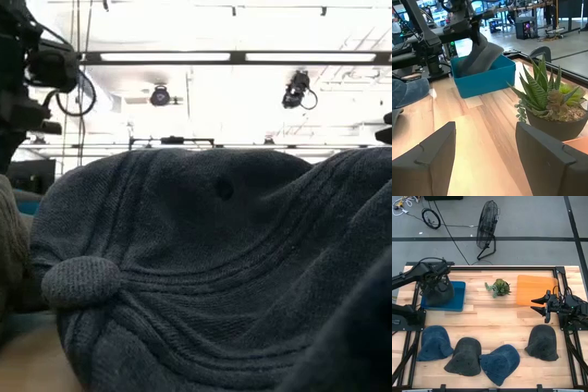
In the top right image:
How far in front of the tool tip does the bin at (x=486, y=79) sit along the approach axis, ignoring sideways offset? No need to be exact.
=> About 397 mm, forward only.
